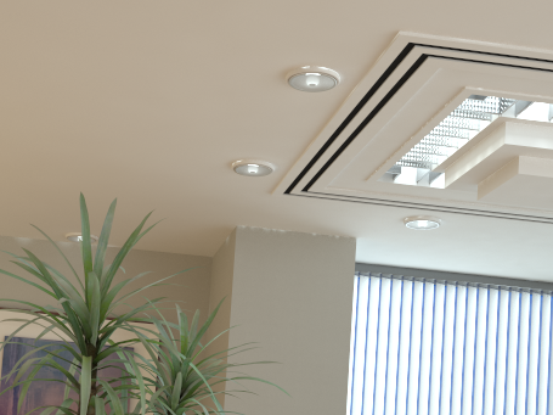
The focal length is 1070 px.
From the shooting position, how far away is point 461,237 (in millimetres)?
7004

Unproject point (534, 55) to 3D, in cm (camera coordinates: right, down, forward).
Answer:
(96, -55, 434)

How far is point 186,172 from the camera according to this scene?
19.5 ft

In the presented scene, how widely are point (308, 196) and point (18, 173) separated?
1.65 meters

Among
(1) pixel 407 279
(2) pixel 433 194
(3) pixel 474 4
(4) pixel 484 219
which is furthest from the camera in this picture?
(1) pixel 407 279

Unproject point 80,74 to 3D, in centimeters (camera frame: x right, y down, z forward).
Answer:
(-84, -56, 472)

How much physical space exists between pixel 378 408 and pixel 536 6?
13.8 feet

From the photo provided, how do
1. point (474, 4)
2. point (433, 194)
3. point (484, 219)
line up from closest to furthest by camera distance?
point (474, 4), point (433, 194), point (484, 219)

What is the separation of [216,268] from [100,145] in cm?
219

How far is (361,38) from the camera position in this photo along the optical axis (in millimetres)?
4288

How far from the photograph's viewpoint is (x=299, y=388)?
22.3ft

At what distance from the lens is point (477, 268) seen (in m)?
7.77

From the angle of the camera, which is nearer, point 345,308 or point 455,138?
point 455,138

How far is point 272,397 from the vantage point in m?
6.74

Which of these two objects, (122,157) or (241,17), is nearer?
(241,17)

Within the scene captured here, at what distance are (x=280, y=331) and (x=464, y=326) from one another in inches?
69.9

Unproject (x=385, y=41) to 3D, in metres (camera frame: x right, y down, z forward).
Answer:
(0.40, -0.61, 4.31)

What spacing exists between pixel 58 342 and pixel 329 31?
3.93 meters

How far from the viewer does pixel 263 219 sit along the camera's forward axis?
681 cm

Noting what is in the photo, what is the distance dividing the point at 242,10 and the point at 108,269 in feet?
5.12

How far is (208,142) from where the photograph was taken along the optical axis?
5488 mm

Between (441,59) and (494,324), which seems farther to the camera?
(494,324)

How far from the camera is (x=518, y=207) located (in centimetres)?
631
